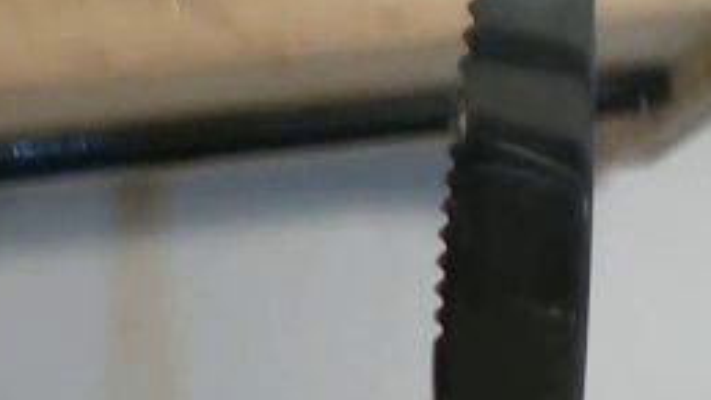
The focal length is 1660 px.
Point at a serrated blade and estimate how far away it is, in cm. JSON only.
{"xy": [513, 285], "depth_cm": 17.4}
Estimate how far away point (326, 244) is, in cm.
45.4
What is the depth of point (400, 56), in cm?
35.2
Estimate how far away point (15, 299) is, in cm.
44.4
